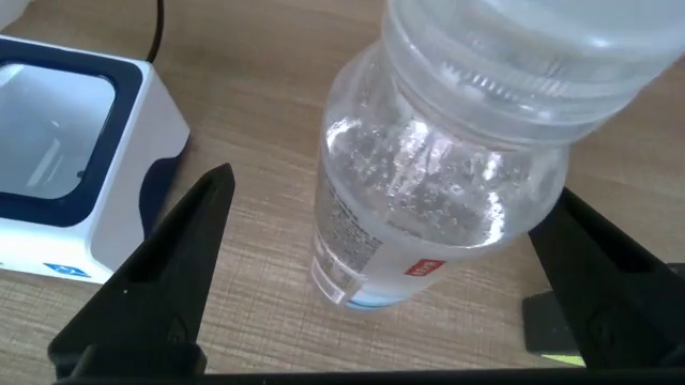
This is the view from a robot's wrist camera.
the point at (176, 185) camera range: 8.9 in
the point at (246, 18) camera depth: 11.6 in
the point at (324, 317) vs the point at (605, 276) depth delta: 5.1 in
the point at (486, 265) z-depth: 9.2 in
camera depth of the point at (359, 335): 8.0 in
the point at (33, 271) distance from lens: 7.2 in
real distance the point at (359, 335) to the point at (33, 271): 7.1 in
